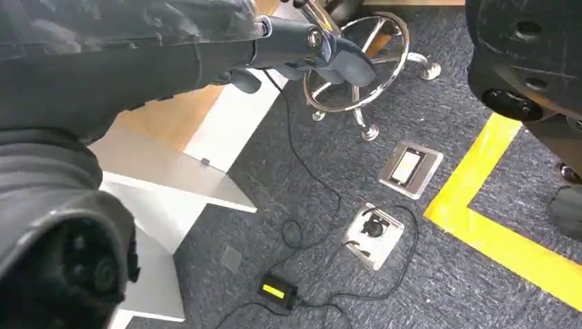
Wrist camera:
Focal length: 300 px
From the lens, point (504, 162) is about 55.9 cm away.
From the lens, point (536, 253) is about 47.9 cm away.
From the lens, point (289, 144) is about 98.8 cm away.
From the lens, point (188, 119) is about 100.6 cm away.
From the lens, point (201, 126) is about 103.9 cm away.
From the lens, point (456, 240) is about 56.1 cm away.
